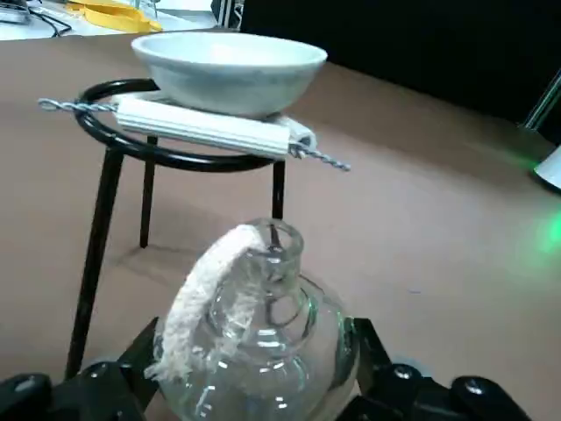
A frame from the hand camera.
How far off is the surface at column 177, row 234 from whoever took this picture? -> 0.265 meters
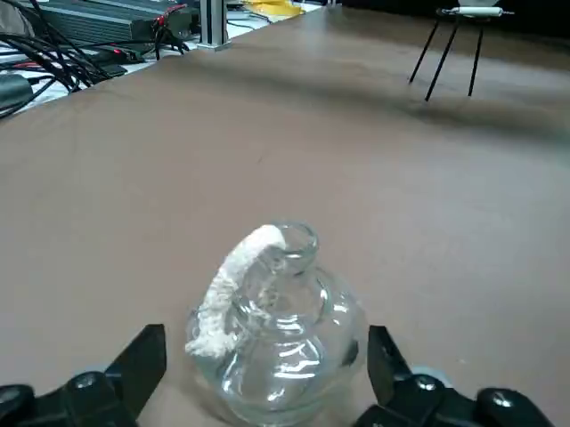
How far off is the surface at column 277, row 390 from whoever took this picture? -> 0.151 meters
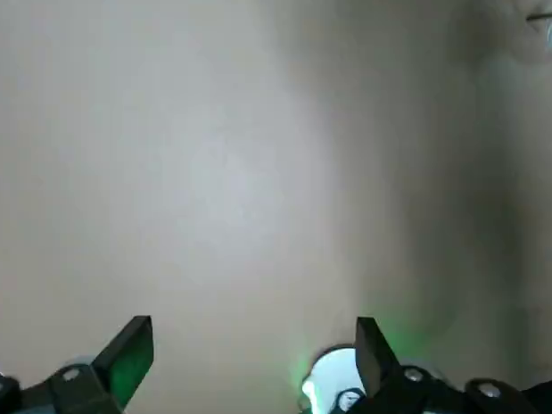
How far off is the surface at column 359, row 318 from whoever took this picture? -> 0.132 meters
